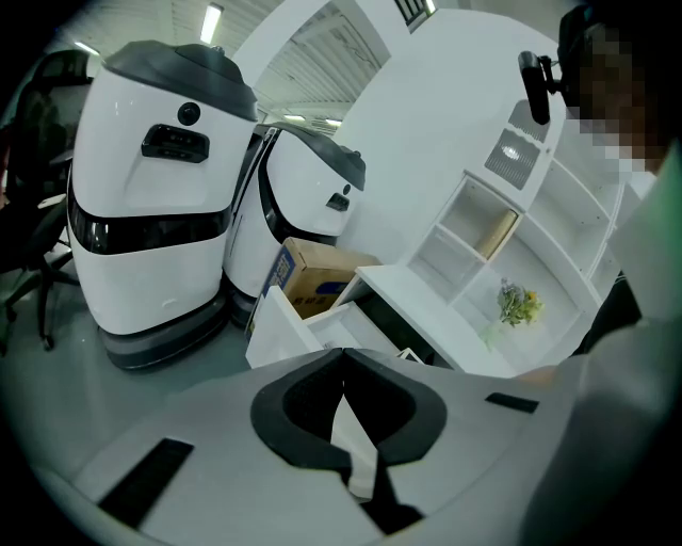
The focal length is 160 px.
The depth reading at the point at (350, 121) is 110.6cm.
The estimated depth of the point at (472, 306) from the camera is 73.0cm.
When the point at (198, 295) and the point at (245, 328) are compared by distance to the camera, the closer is the point at (198, 295).
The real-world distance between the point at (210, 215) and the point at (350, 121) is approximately 141.5cm.
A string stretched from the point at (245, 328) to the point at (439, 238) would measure 122.8cm.
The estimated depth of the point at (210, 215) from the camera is 42.7cm.
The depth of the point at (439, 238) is 80.8cm.
